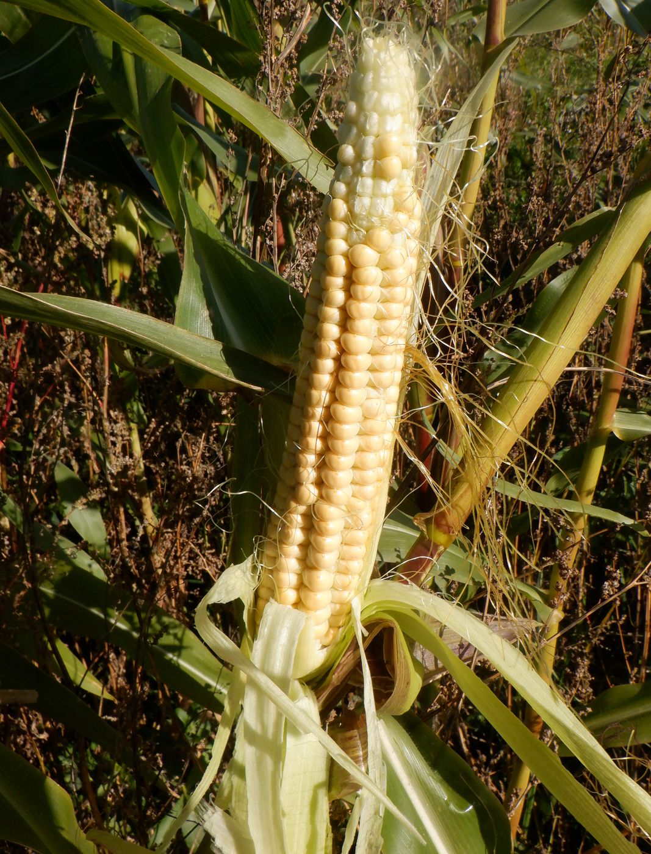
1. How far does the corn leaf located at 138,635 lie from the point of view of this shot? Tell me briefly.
About 0.406 meters.
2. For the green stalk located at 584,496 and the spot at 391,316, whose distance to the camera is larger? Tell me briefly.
That's the green stalk located at 584,496.
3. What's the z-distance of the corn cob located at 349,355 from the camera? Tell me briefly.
Somewhere near 0.266 meters.
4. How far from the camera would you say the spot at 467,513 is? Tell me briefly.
It's 0.299 meters away.
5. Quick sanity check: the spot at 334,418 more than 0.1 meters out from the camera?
Yes.
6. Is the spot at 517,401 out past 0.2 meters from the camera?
Yes.
